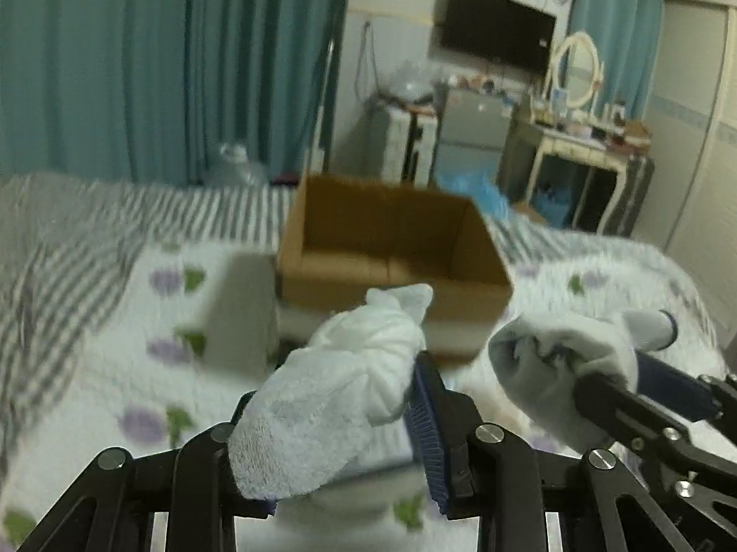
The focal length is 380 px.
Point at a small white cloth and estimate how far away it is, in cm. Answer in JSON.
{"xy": [311, 420], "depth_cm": 8.3}
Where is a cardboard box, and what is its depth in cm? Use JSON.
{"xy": [352, 236], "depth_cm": 50.2}
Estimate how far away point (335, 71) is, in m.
2.01
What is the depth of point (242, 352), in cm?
37.8
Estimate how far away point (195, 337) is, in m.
0.38
